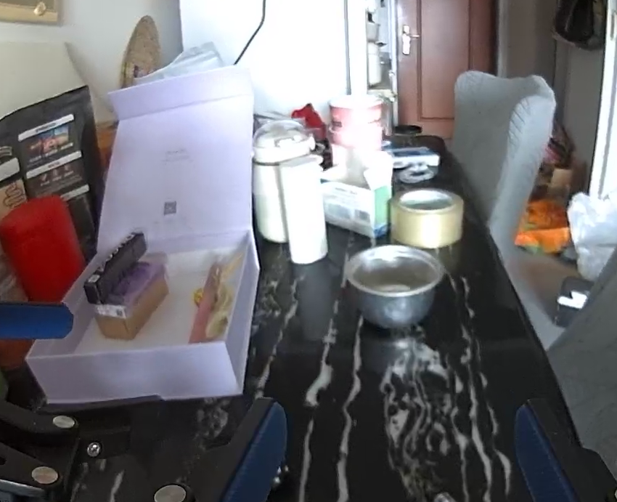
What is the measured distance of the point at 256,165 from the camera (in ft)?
1.96

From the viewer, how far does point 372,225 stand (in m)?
0.62

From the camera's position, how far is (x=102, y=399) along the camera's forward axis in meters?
0.40

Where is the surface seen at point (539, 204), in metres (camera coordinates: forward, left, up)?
(2.009, -1.138, 0.250)

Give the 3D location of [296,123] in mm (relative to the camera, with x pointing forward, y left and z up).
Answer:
(606, 21, 177)

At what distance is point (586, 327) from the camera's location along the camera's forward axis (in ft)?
1.67

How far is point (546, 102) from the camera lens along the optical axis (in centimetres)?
57.8

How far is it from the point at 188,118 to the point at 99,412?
0.57 meters

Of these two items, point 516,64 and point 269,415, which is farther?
point 516,64

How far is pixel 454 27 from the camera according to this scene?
3.46 meters

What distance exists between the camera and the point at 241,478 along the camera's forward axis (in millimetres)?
87

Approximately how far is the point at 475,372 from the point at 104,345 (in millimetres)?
399

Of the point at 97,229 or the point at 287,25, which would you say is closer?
the point at 97,229

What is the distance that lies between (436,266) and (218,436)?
266 millimetres

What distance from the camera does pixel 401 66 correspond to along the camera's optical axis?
369.8 centimetres

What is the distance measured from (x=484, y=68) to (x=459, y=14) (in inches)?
22.03

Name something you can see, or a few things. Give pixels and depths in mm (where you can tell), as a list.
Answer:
- box [149,329]: 486 mm
- steel bowl [396,285]

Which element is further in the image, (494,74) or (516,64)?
(494,74)
